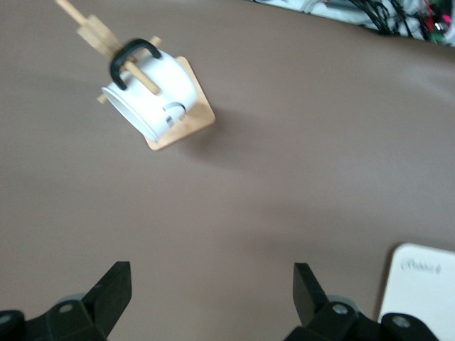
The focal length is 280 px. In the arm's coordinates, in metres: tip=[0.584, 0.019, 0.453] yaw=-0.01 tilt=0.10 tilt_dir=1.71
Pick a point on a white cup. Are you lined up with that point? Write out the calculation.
White cup: pixel (152, 113)
Spot straight below the gripper: (228, 202)
Offset right in the picture ≈ -0.082 m
Offset up in the picture ≈ 0.137 m
Picture right, in the arm's axes = (cos(yaw), sin(yaw)) = (cos(-0.01), sin(-0.01)) = (1.000, -0.010)
Picture up, in the arm's axes = (-sin(yaw), cos(yaw)) = (0.010, 1.000)
Move = offset right × picture right + offset up × picture up = -0.082 × (1.000, -0.010) + 0.137 × (0.010, 1.000) = (-0.081, 0.138) m
New position = tip + move = (0.584, 0.019) + (-0.081, 0.138) = (0.503, 0.157) m
Distance to move = √((-0.081)² + 0.138²) = 0.160 m
Lined up (within 0.02 m)? 0.160 ≥ 0.02, so no
